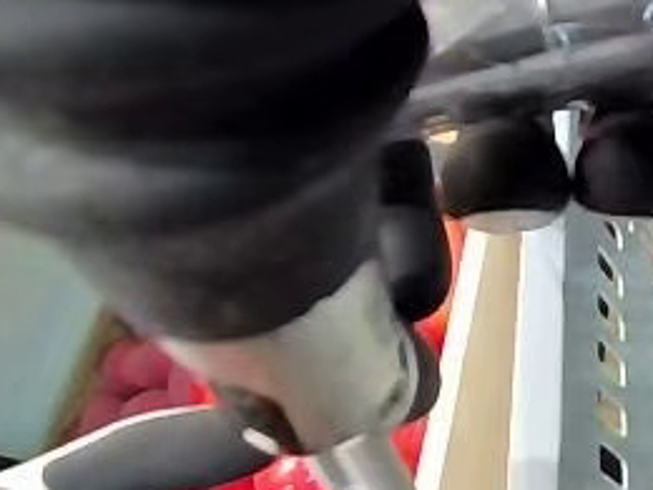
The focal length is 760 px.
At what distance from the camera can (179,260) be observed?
0.065m

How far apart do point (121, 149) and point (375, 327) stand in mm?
36

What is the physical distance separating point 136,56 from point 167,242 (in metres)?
0.016

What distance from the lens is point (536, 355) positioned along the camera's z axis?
0.185m

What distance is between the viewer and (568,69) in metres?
0.094

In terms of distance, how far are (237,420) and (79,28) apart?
53mm

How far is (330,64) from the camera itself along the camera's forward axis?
0.185 feet

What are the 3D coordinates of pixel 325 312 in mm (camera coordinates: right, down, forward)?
(0, 6, 75)

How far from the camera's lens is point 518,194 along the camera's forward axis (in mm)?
110

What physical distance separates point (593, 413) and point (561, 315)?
1.03 inches

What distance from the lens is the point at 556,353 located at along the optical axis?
0.182 metres

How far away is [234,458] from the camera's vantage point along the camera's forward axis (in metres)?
0.133

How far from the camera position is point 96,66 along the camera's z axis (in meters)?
0.052

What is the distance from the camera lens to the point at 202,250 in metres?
0.064

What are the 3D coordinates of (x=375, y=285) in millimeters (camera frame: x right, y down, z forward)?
(5, 4, 79)

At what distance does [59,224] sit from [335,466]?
0.046m

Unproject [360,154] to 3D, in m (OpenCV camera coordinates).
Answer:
(0.003, -0.008, 0.063)
